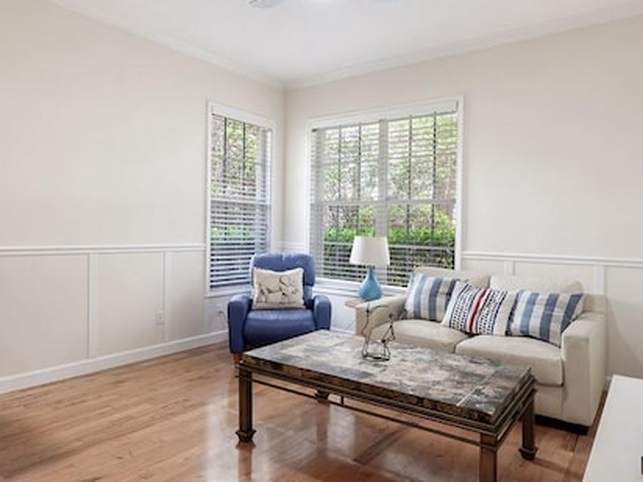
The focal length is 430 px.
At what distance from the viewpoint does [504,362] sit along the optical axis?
242 cm

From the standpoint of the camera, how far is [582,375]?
2.33 m

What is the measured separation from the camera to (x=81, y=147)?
3.71 metres

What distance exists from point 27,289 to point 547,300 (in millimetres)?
3732

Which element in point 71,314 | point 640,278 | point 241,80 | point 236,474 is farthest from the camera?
point 241,80

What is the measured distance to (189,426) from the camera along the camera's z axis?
2.81 meters

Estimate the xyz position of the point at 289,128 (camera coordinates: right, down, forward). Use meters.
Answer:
(-0.34, -1.34, 5.18)

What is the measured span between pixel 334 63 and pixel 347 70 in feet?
0.58

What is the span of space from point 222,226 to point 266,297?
1.09m

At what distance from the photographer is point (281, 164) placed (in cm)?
523

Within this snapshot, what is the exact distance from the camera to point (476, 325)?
2980 mm

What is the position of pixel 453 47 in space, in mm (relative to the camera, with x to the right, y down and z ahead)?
(1211, -1766, 3704)

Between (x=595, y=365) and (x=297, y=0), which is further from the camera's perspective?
(x=297, y=0)

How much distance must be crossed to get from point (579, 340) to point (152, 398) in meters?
2.87

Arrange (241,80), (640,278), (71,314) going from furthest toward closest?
(241,80) → (71,314) → (640,278)

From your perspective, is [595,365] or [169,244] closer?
[595,365]

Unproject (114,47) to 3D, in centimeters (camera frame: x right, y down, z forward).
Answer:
(-167, -161, 385)

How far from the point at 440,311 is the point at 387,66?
2.51 meters

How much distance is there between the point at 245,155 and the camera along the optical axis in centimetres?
490

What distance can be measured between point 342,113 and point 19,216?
2.90 metres

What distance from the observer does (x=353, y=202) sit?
4.65 metres

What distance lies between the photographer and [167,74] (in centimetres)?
418
